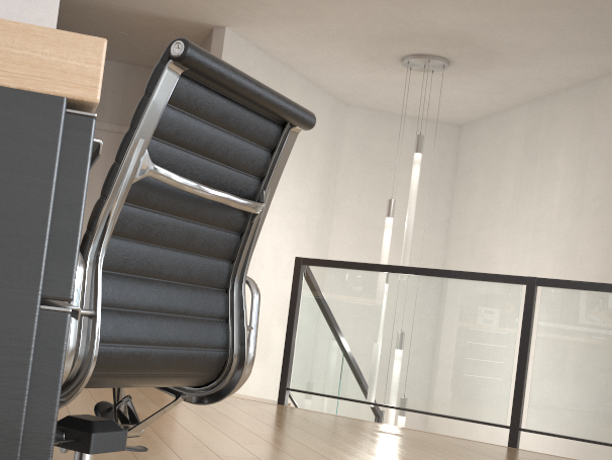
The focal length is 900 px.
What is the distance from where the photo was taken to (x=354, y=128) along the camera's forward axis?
885 centimetres

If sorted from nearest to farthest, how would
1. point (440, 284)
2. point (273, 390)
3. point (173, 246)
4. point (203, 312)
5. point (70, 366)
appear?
point (70, 366) → point (173, 246) → point (203, 312) → point (440, 284) → point (273, 390)

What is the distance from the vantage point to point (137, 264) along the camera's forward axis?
4.96ft

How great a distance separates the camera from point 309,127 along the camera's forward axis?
1760 mm

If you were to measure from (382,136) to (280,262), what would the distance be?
1.88 meters

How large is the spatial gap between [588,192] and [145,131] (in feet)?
20.1

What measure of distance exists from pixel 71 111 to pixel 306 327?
5.47 metres

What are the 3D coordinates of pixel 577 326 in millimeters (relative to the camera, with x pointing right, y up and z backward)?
(1539, -552, -5243)

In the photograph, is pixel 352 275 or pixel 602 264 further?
pixel 602 264

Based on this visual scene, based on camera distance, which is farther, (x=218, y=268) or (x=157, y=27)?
(x=157, y=27)

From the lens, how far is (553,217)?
24.3ft

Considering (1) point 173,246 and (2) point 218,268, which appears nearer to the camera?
(1) point 173,246

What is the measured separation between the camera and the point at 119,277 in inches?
58.0

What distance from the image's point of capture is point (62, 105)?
0.56 metres

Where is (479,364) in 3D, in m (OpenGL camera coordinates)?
(1.03, -0.81, -5.45)

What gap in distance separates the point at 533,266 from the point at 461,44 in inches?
78.7

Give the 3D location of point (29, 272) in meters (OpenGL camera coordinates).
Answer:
(-0.17, -0.03, -0.55)

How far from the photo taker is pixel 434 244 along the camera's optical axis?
9051 mm

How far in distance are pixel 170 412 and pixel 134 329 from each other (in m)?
3.35

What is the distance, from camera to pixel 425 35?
6586 mm

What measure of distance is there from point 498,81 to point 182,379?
6297 mm

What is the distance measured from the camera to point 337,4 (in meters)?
6.13

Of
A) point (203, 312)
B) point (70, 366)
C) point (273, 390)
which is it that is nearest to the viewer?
point (70, 366)
